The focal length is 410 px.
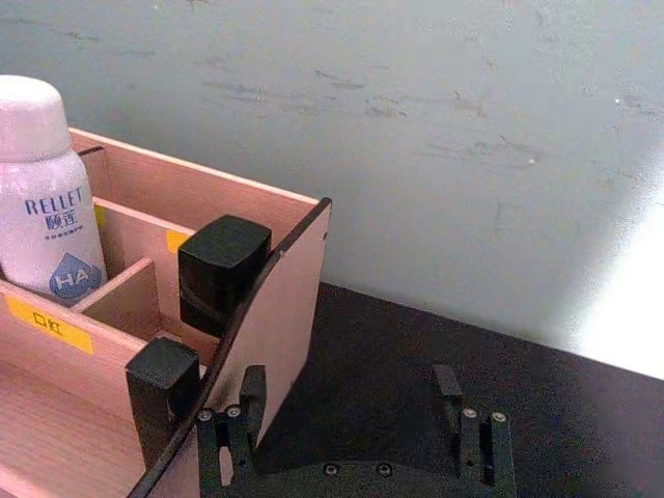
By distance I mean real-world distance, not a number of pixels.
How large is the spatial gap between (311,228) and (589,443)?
0.876 ft

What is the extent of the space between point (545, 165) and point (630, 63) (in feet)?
0.265

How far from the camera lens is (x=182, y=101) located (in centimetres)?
36.3

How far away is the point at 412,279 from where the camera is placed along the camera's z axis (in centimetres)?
39.5

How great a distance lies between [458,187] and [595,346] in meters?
0.207

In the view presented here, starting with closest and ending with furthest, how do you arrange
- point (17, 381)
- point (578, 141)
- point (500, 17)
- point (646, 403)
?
point (17, 381)
point (500, 17)
point (578, 141)
point (646, 403)

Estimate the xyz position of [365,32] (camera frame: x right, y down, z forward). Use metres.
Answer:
(0.026, -0.159, 0.298)

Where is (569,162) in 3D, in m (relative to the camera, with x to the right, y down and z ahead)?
(0.181, -0.066, 0.308)

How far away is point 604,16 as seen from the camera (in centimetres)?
25.9

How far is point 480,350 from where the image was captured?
1.171 feet

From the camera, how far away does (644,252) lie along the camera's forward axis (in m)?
0.328

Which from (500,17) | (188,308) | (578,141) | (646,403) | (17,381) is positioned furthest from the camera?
(646,403)

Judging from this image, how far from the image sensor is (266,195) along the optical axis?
9.77 inches

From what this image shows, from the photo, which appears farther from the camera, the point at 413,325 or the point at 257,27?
the point at 413,325

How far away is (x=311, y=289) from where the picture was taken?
0.262m

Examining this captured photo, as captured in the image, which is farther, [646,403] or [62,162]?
[646,403]

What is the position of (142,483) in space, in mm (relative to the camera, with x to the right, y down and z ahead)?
(-62, 77, 133)

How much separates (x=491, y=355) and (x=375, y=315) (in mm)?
106

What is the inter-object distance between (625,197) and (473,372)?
0.589ft

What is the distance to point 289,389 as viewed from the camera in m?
0.290

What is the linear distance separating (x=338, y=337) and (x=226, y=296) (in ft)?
0.619

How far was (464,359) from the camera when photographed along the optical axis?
34.4 cm

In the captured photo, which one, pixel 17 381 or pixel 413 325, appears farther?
pixel 413 325
